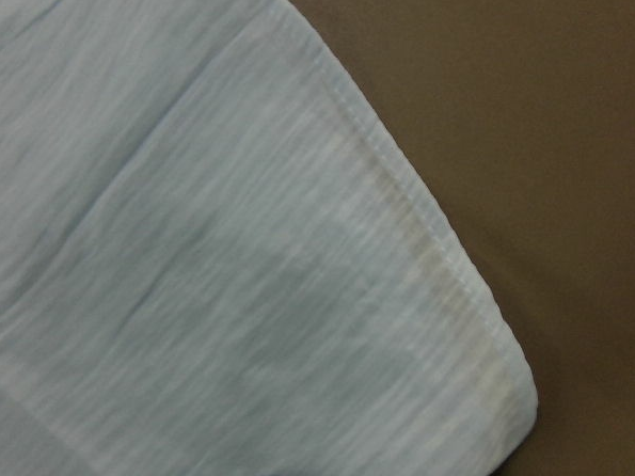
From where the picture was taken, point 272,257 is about 157mm away.
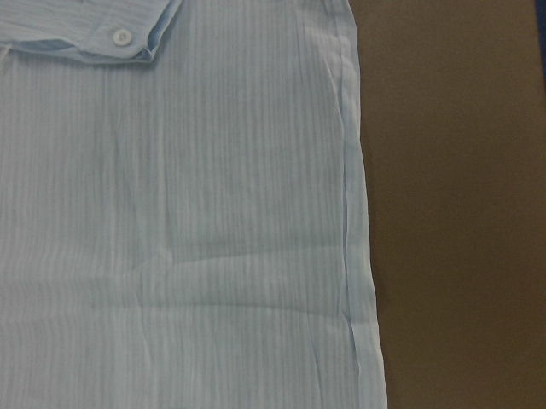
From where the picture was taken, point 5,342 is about 254mm away.
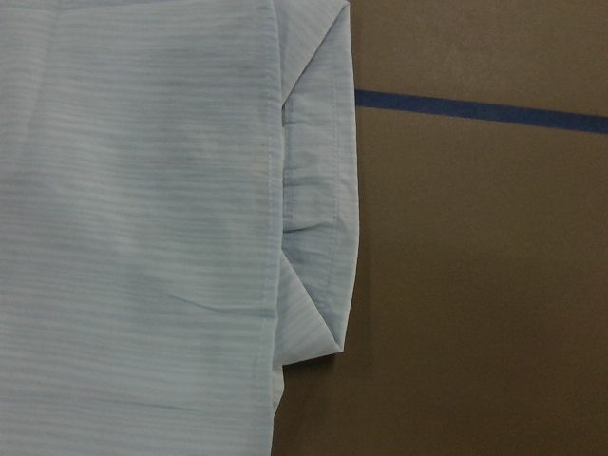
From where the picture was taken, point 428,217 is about 239mm away.
